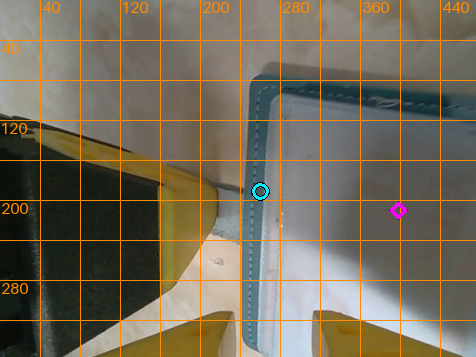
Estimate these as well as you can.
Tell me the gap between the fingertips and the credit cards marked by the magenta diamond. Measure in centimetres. That's about 4.3 cm.
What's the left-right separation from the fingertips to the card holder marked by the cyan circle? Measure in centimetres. Maybe 0.4 cm left.
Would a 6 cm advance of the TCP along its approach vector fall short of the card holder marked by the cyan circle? No
